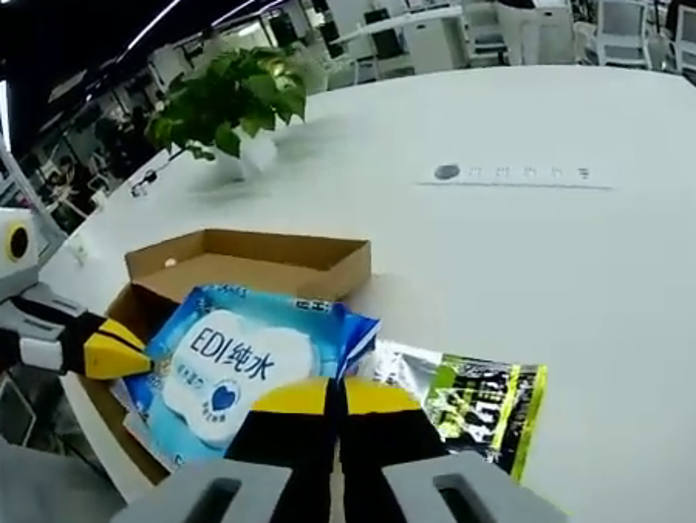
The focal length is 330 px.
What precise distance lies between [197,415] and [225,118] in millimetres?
581

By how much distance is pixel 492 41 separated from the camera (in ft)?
7.058

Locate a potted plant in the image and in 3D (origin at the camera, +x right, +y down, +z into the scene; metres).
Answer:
[234, 110], at (-0.226, -0.297, 0.570)

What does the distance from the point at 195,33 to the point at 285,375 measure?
694.4 cm

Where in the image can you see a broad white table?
(644, 257)

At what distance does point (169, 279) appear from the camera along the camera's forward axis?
38.5 centimetres

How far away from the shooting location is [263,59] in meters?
0.566

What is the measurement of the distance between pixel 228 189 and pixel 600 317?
0.740 meters

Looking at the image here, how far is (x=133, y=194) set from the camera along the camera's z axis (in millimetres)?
1057

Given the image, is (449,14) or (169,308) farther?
(449,14)

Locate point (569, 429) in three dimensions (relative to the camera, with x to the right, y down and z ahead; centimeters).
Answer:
(17.1, 13.3, 18.4)

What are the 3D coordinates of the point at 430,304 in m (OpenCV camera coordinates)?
(0.083, 0.043, 0.319)

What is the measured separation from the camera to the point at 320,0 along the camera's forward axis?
4380 millimetres

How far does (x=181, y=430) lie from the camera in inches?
5.78

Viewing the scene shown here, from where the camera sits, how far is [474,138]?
0.511 metres

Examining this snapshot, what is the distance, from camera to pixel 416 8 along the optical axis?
4026 millimetres

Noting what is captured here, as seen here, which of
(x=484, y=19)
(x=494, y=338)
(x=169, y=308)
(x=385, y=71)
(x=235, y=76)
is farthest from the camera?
(x=385, y=71)

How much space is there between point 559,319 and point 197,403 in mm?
291

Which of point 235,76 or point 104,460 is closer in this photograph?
point 104,460
